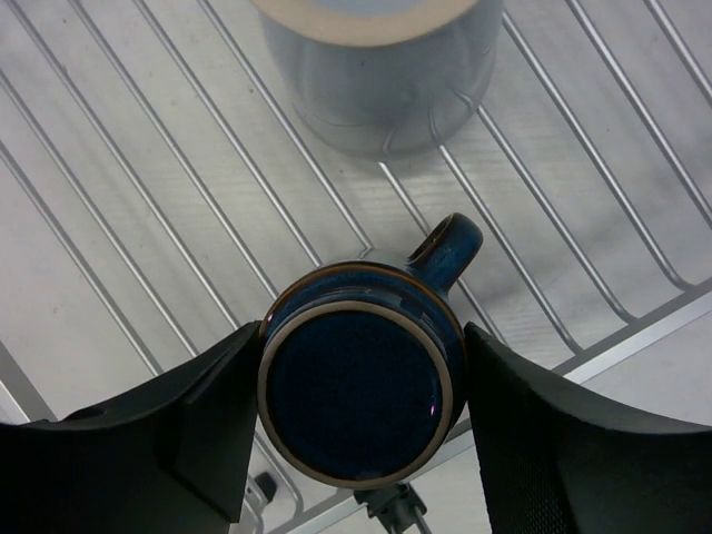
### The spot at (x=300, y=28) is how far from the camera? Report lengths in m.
0.085 meters

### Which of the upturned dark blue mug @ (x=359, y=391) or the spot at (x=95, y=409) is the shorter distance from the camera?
the spot at (x=95, y=409)

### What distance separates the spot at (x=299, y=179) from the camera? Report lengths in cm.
23.3 centimeters

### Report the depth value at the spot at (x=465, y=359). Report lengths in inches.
5.0 inches

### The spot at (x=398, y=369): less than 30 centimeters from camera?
yep

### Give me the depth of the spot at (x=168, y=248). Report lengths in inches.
9.7 inches

